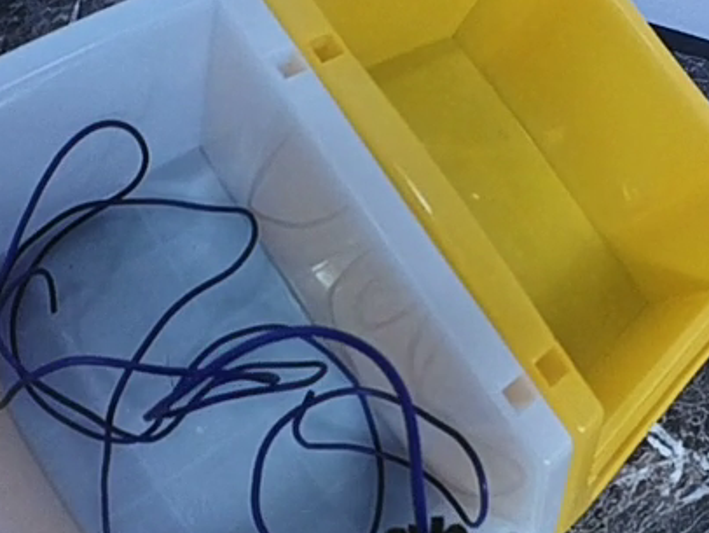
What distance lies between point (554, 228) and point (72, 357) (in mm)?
182

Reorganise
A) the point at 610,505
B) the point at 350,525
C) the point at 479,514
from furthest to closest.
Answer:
the point at 610,505, the point at 350,525, the point at 479,514

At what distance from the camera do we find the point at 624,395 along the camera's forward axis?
0.17m

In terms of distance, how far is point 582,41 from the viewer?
19.2cm

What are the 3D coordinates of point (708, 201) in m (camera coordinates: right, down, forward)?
(0.123, -0.022, 0.183)

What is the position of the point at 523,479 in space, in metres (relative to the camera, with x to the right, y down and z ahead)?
(0.038, 0.050, 0.129)

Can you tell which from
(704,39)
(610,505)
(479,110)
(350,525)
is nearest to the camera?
(350,525)

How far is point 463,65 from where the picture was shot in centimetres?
24.1

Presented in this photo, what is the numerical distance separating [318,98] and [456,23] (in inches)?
5.12

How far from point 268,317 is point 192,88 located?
0.242 feet

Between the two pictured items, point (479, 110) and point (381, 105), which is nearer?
point (381, 105)

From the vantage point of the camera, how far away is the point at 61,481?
0.16 m

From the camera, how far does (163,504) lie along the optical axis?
164 mm

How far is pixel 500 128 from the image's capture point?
23.6cm

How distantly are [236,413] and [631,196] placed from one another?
16.2cm

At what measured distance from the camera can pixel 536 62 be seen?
8.42 inches

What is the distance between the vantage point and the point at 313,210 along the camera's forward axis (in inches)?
5.77

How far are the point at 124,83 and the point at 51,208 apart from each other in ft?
0.16

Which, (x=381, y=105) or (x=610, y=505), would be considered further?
(x=610, y=505)

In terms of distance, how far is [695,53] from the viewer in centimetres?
32.4

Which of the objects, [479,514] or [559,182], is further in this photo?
[559,182]

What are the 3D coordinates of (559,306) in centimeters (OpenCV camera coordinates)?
(7.8, 1.6, 22.0)
